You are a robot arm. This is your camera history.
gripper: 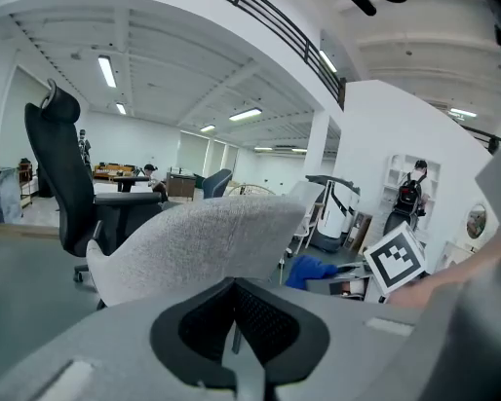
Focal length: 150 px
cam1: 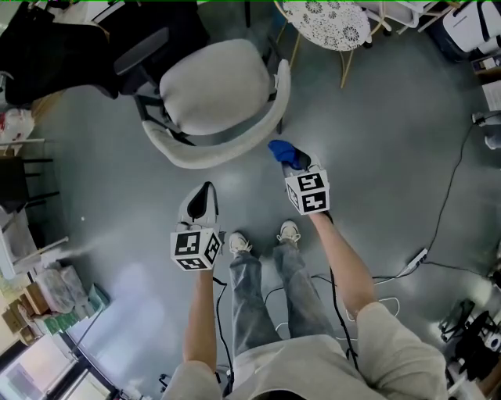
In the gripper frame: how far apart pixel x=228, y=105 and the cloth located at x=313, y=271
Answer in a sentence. The vector from pixel x=228, y=105 to the cloth located at x=313, y=271 has a length of 4.26 metres.
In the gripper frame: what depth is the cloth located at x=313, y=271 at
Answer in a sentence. Along the camera's viewing axis, the cloth located at x=313, y=271 is 0.24 metres out.
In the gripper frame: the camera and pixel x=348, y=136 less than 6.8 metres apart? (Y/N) Y
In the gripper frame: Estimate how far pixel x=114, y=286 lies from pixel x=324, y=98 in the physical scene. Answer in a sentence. Pixel x=324, y=98 and pixel x=114, y=286 sit about 3.35 metres from each other.
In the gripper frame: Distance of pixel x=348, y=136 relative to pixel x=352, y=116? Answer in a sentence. Pixel x=352, y=116 and pixel x=348, y=136 are 0.52 metres apart.
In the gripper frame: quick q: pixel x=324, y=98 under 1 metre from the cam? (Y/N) N
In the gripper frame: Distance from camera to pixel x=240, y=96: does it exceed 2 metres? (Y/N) Y
